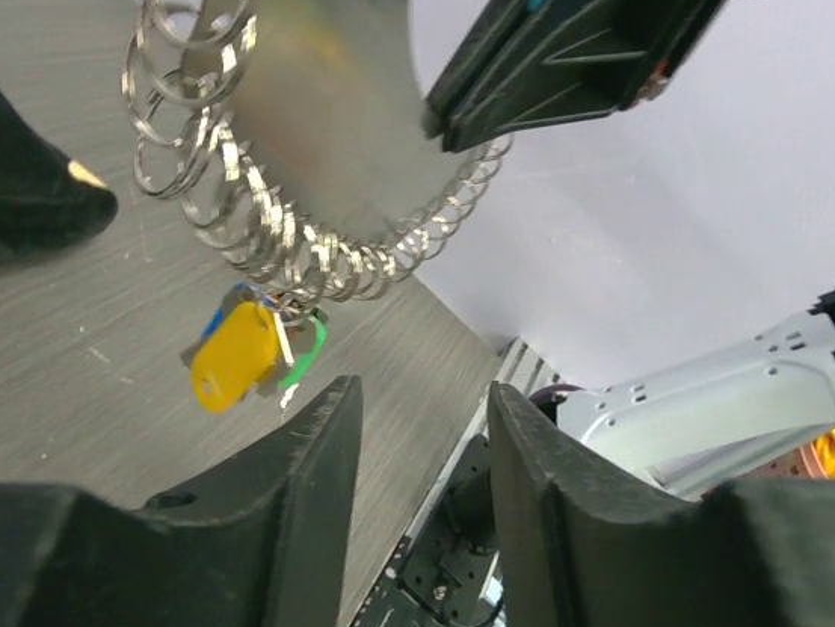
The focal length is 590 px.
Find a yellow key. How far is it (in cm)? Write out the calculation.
Location: (237, 357)
Edge pixels: (213, 336), (257, 380)
Apparent size = sqrt((257 - 213)^2 + (380 - 336)^2) = 62 px
Physical size: about 1.9 cm
Depth = focal length * physical size / apparent size = 590 * 1.9 / 62 = 18.1 cm
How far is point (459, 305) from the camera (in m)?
0.816
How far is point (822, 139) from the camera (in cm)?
58.5
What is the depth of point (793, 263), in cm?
64.4
